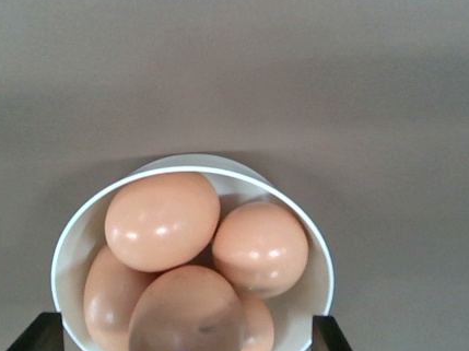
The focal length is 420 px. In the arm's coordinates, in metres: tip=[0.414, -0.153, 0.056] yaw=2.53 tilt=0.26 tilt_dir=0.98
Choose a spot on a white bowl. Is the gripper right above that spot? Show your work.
White bowl: pixel (290, 316)
Going straight down, the gripper lands at: (191, 324)
Gap right in the picture ≈ 0.045 m
Gap up in the picture ≈ -0.026 m
Picture right, in the arm's axes = (cos(yaw), sin(yaw)) = (cos(2.53), sin(2.53)) = (-0.819, 0.574)
Picture up, in the arm's axes = (-sin(yaw), cos(yaw)) = (-0.574, -0.819)
Move = gap right * picture right + gap up * picture up = 0.045 * (-0.819, 0.574) + (-0.026) * (-0.574, -0.819) = (-0.022, 0.047) m
New position = tip + move = (0.414, -0.153) + (-0.022, 0.047) = (0.392, -0.106) m
Distance to move = sqrt((-0.022)^2 + 0.047^2) = 0.052 m
Lined up (within 0.02 m)? 0.052 >= 0.02, so no
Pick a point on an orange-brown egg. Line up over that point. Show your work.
Orange-brown egg: pixel (188, 324)
Going straight down, the gripper lands at: (191, 324)
Gap right in the picture ≈ 0.000 m
Gap up in the picture ≈ 0.011 m
Picture right, in the arm's axes = (cos(yaw), sin(yaw)) = (cos(2.53), sin(2.53)) = (-0.819, 0.574)
Picture up, in the arm's axes = (-sin(yaw), cos(yaw)) = (-0.574, -0.819)
Move = gap right * picture right + gap up * picture up = 0.000 * (-0.819, 0.574) + 0.011 * (-0.574, -0.819) = (-0.006, -0.009) m
New position = tip + move = (0.414, -0.153) + (-0.006, -0.009) = (0.408, -0.162) m
Distance to move = sqrt((-0.006)^2 + (-0.009)^2) = 0.011 m
Lined up already (within 0.02 m)? 0.011 < 0.02, so yes
